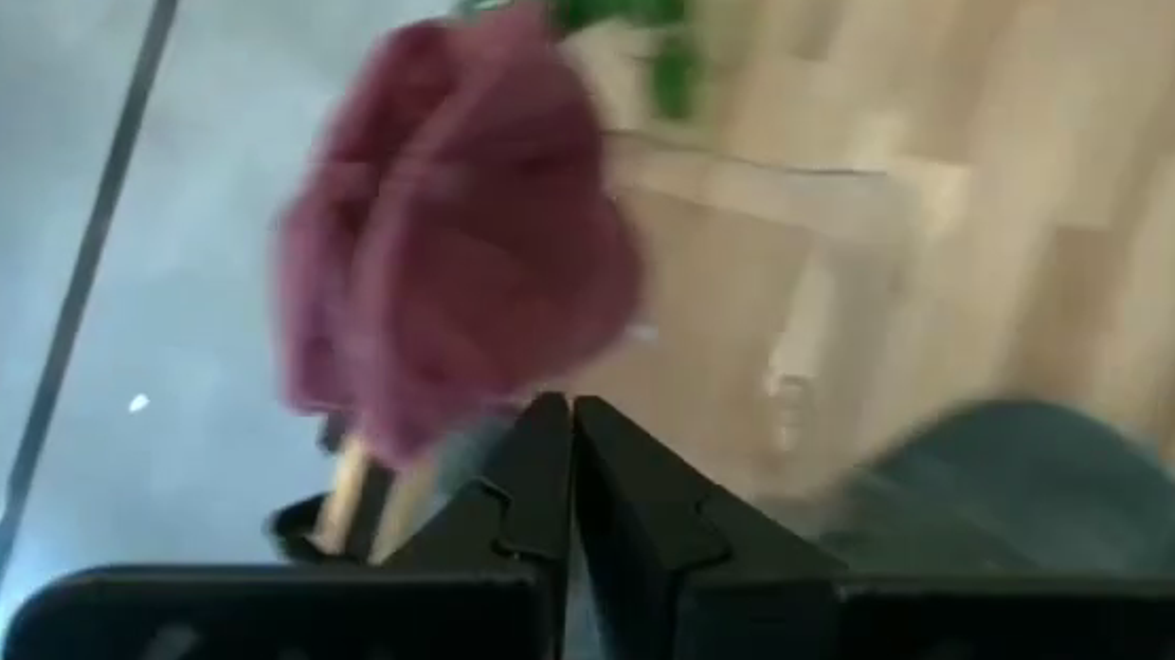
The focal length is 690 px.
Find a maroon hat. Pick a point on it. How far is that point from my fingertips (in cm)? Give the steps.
Where the fingertips would meet: at (583, 432), depth ~ 11.0 cm
Maroon hat: at (462, 244), depth ~ 27.2 cm
Ahead = object depth - fingertip depth = 27.2 - 11.0 = 16.2 cm
Right of the fingertips ~ -3.3 cm
Down from the fingertips ~ -4.6 cm
Straight-line distance = sqrt(ahead**2 + right**2 + down**2) = sqrt(16.2**2 + (-3.3)**2 + (-4.6)**2) = 17.2 cm
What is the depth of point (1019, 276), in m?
0.381
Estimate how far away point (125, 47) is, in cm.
165.4
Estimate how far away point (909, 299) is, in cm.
39.7
